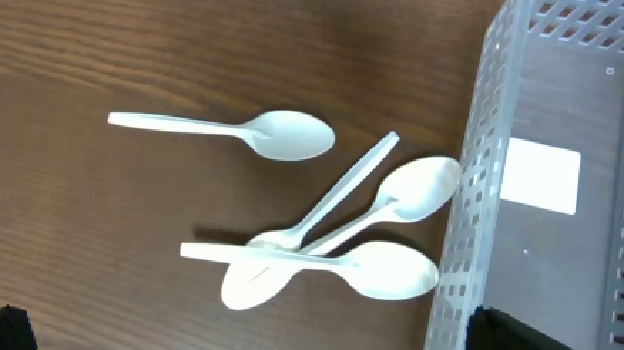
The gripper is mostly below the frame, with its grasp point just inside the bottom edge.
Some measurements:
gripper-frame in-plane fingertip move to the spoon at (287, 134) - 3.1cm right, 5.1cm down.
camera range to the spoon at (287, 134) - 33.2cm.
